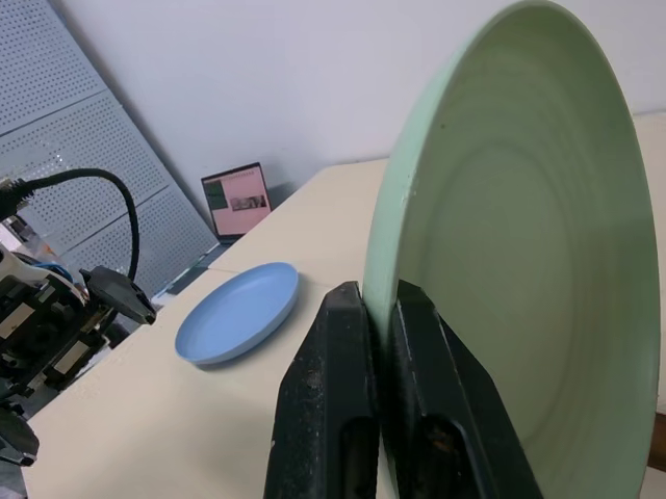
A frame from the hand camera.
Guess how far the point at (493, 424) is from the lens. (in m)

Approximately 0.060 meters.

Is the point at (260, 276) nearer to the point the photo was taken from than the point at (548, 481)? Write 1 for yes and 0 for no.

0

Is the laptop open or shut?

Open

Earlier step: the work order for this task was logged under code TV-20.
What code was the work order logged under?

The work order was logged under code TV-20.

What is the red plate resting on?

No red plate; they're blue and green.

Let me know the depth of the point at (615, 450). (in m)

Approximately 0.157 meters.

Which is farther away in this picture, the point at (568, 156) or the flat round blue plate at pixel (238, 313)?

The flat round blue plate at pixel (238, 313).

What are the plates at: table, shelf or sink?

Table

